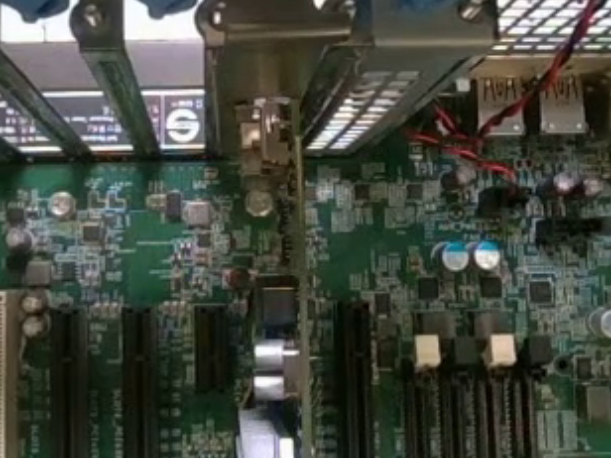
Seen from the camera, the point at (x=304, y=40) lies at a depth of 5 inches.
Seen from the camera, the point at (x=197, y=338) lies at a depth of 9 inches.
Seen from the camera, the point at (x=381, y=232) lies at a depth of 9 inches.
Seen from the camera, the point at (x=246, y=219) lies at a depth of 9 inches.
Seen from the camera, the point at (x=477, y=328) lies at a depth of 9 inches.
Seen from the camera, the point at (x=201, y=445) lies at a depth of 9 inches.
